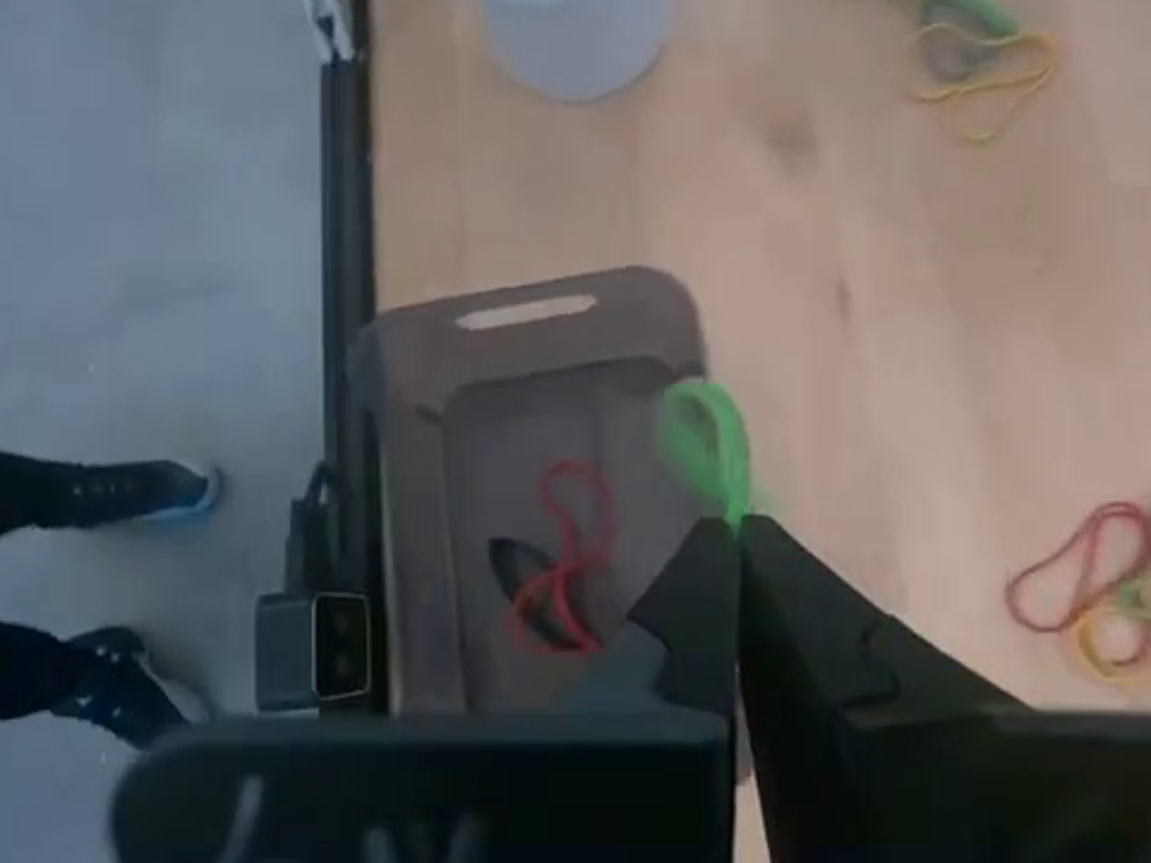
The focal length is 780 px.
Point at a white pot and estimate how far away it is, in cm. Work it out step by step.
Position in the image: (576, 46)
Opposite edges: (490, 51), (658, 51)
Size in the image = 658 − 490 = 168 px
Real size ≈ 8.7 cm
Distance = focal length × real size / size in the image = 780 × 8.7 / 168 = 40.4 cm
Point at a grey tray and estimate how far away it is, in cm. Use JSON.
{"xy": [497, 399], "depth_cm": 38.1}
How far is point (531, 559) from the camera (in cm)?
36.3
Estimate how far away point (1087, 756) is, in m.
0.034
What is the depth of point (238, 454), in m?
1.128
